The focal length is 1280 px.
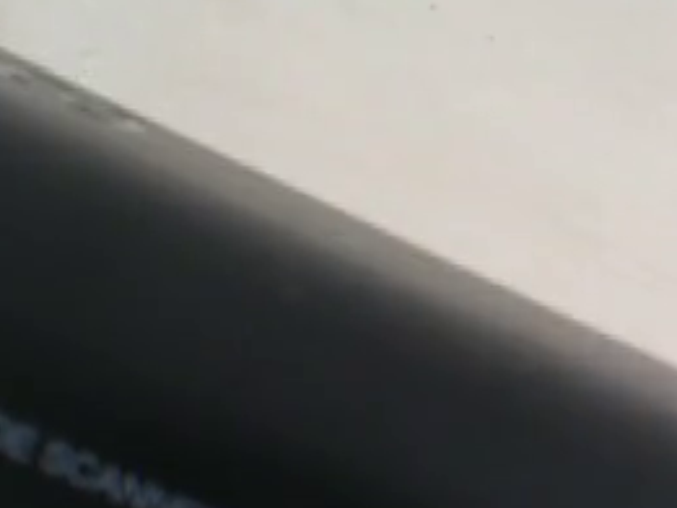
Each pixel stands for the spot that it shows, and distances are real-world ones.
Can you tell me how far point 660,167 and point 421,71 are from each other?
52 millimetres

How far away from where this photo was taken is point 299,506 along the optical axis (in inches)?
3.02

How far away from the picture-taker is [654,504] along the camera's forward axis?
3.21 inches

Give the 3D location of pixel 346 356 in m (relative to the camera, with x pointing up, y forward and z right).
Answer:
(-0.007, 0.081, 0.000)

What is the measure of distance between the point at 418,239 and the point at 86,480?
17.4cm

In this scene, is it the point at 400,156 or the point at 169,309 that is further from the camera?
the point at 400,156

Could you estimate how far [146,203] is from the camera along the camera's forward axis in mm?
84

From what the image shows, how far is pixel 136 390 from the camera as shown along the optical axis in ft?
0.253

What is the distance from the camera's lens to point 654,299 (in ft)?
0.828

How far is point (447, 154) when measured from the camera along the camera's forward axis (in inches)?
9.86

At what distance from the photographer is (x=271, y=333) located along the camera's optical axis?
80 millimetres

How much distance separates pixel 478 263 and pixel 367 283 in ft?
0.536

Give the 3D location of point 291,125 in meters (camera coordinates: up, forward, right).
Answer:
(0.024, 0.246, -0.009)

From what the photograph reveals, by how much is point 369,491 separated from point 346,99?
0.581 ft

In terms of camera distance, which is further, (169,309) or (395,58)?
(395,58)

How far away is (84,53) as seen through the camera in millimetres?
242

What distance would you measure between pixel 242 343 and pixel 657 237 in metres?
0.189

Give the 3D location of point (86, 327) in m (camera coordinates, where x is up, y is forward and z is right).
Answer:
(-0.005, 0.078, -0.015)

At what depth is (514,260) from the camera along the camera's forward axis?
24.9 centimetres

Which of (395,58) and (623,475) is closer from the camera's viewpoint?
(623,475)

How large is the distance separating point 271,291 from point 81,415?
0.014m
